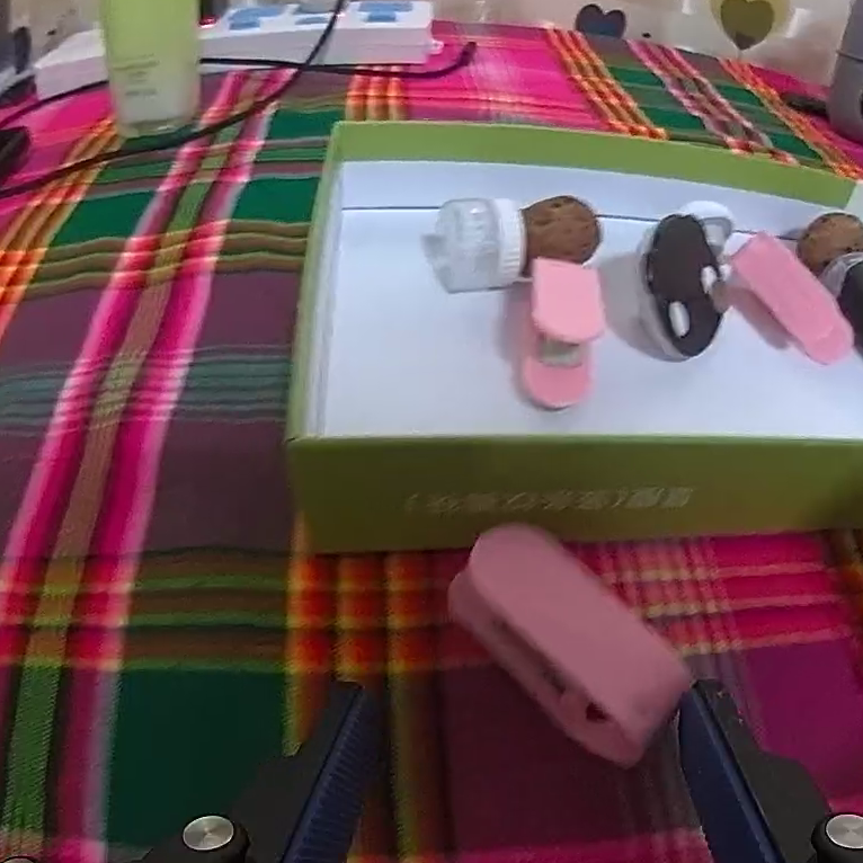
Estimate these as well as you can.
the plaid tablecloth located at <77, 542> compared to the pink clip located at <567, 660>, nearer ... The pink clip
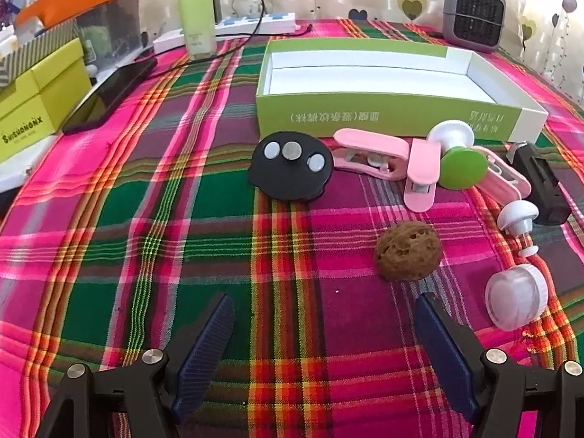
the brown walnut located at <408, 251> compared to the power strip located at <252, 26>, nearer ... The brown walnut
